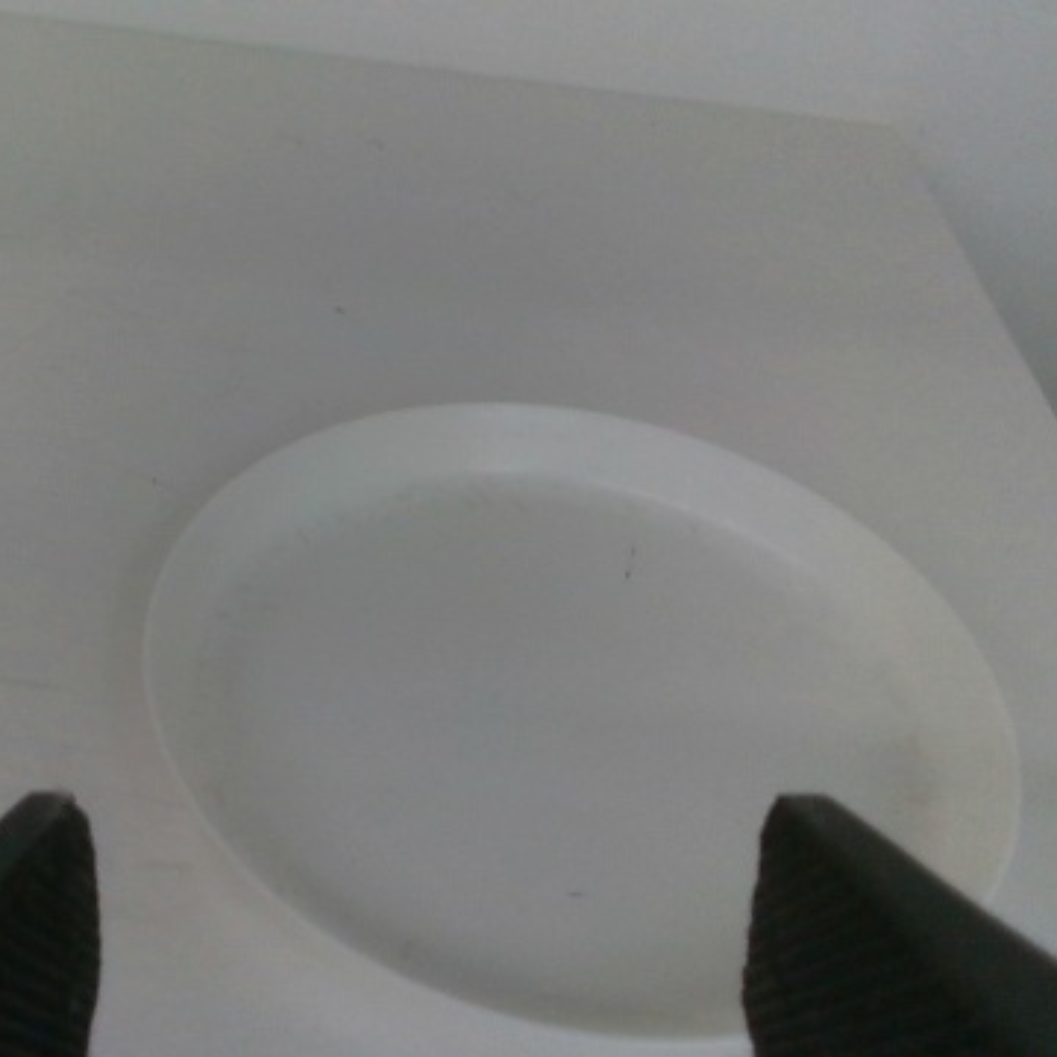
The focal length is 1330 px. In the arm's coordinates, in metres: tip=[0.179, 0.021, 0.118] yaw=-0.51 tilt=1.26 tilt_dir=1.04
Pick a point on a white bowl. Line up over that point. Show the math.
White bowl: pixel (585, 723)
Spot straight below the gripper: below the picture
Offset right in the picture ≈ 0.051 m
Offset up in the picture ≈ 0.134 m
Picture right, in the arm's axes = (cos(yaw), sin(yaw)) = (cos(-0.51), sin(-0.51)) = (0.873, -0.488)
Picture up, in the arm's axes = (-sin(yaw), cos(yaw)) = (0.488, 0.873)
Move = offset right × picture right + offset up × picture up = 0.051 × (0.873, -0.488) + 0.134 × (0.488, 0.873) = (0.110, 0.092) m
Goal = tip + move = (0.179, 0.021) + (0.110, 0.092) = (0.289, 0.113) m
Length of the move = √(0.110² + 0.092²) = 0.143 m
Lined up before the move (within 0.02 m)? 0.143 ≥ 0.02, so no
